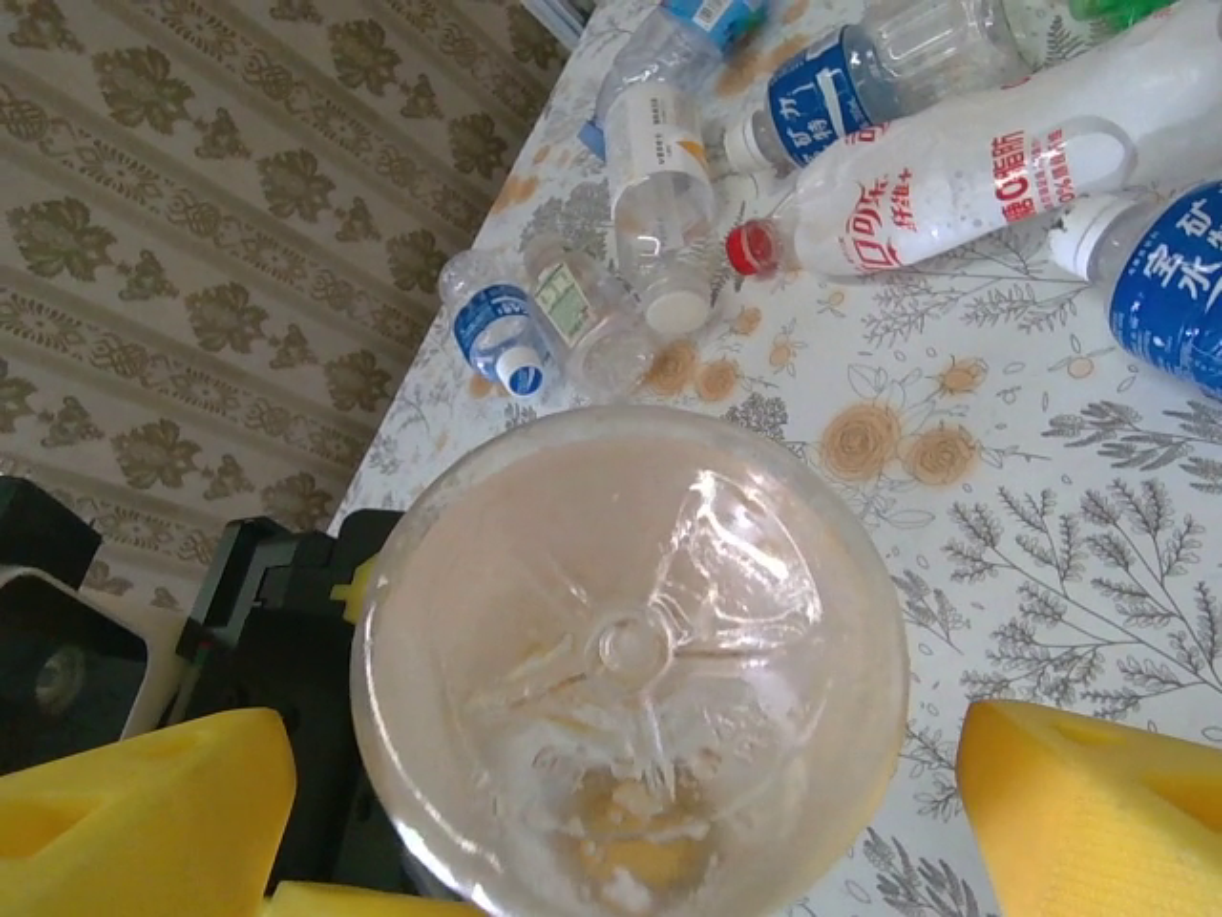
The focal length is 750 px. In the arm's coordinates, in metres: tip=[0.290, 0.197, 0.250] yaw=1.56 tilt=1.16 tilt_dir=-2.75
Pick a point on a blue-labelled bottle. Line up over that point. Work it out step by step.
Blue-labelled bottle: pixel (1152, 256)
Where the gripper would land: (626, 742)
Offset right in the image ≈ 0.084 m
Offset up in the image ≈ 0.161 m
Image right, in the arm's axes = (cos(yaw), sin(yaw)) = (cos(1.56), sin(1.56)) = (0.011, 1.000)
Image up, in the arm's axes = (-sin(yaw), cos(yaw)) = (-1.000, 0.011)
Move = offset right × image right + offset up × image up = 0.084 × (0.011, 1.000) + 0.161 × (-1.000, 0.011) = (-0.160, 0.086) m
Target = tip + move = (0.290, 0.197) + (-0.160, 0.086) = (0.130, 0.283) m
Length of the move = √((-0.160)² + 0.086²) = 0.182 m
Lined up already (within 0.02 m)? 0.182 ≥ 0.02, so no
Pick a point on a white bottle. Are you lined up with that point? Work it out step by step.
White bottle: pixel (596, 333)
Where the gripper would land: (626, 742)
Offset right in the image ≈ -0.169 m
Offset up in the image ≈ 0.285 m
Image right, in the arm's axes = (cos(yaw), sin(yaw)) = (cos(1.56), sin(1.56)) = (0.011, 1.000)
Image up, in the arm's axes = (-sin(yaw), cos(yaw)) = (-1.000, 0.011)
Move = offset right × image right + offset up × image up = -0.169 × (0.011, 1.000) + 0.285 × (-1.000, 0.011) = (-0.287, -0.166) m
Target = tip + move = (0.290, 0.197) + (-0.287, -0.166) = (0.003, 0.031) m
Length of the move = √((-0.287)² + (-0.166)²) = 0.332 m
Lined up (within 0.02 m)? 0.332 ≥ 0.02, so no
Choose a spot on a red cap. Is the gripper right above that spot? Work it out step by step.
Red cap: pixel (749, 243)
Where the gripper would land: (626, 742)
Offset right in the image ≈ -0.073 m (measured in the arm's xy plane; from this camera angle, the point appears right of the landing spot)
Offset up in the image ≈ 0.313 m
Image right, in the arm's axes = (cos(yaw), sin(yaw)) = (cos(1.56), sin(1.56)) = (0.011, 1.000)
Image up, in the arm's axes = (-sin(yaw), cos(yaw)) = (-1.000, 0.011)
Move = offset right × image right + offset up × image up = -0.073 × (0.011, 1.000) + 0.313 × (-1.000, 0.011) = (-0.314, -0.070) m
Target = tip + move = (0.290, 0.197) + (-0.314, -0.070) = (-0.024, 0.127) m
Length of the move = √((-0.314)² + (-0.070)²) = 0.322 m
Lined up (within 0.02 m)? 0.322 ≥ 0.02, so no
